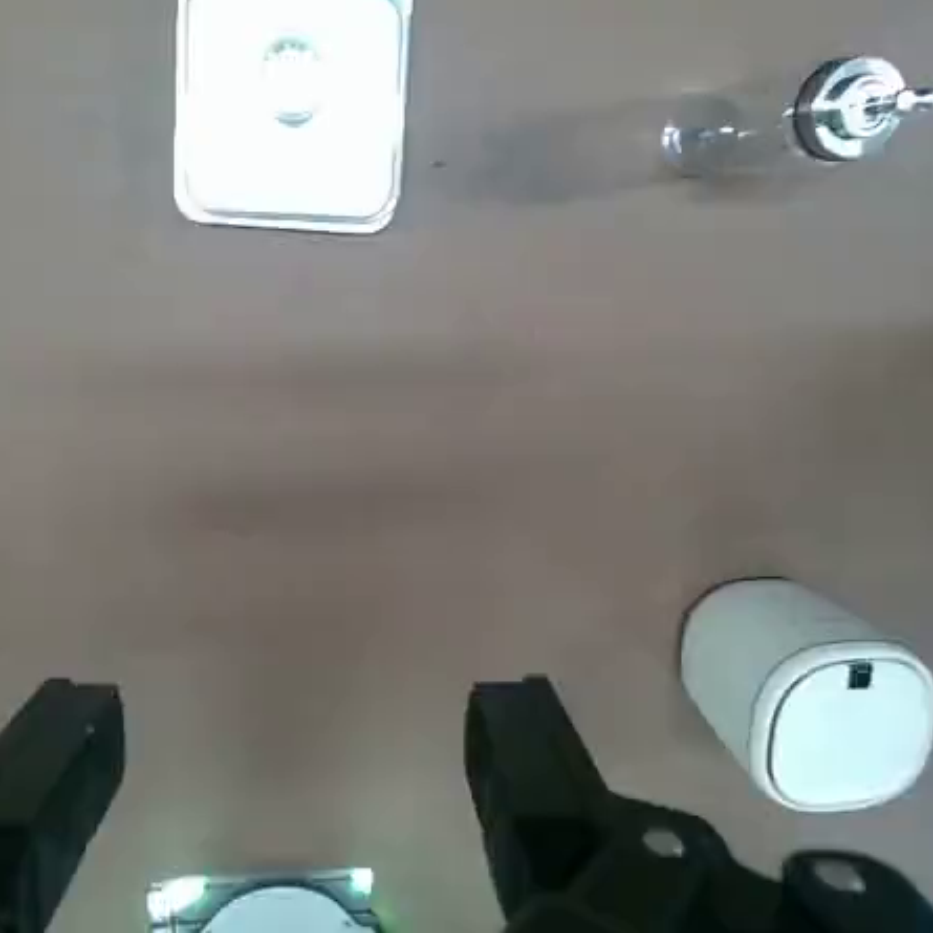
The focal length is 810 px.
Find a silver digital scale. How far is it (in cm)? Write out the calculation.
Location: (292, 11)
Edges: (178, 74), (406, 80)
Size in pixels = √((406 − 178)² + (80 − 74)²) = 228 px
True size ≈ 14.7 cm
Distance = focal length × true size / size in pixels = 810 × 14.7 / 228 = 52.2 cm
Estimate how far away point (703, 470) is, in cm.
65.2
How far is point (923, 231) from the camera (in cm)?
61.5
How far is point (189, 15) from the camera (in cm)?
50.6
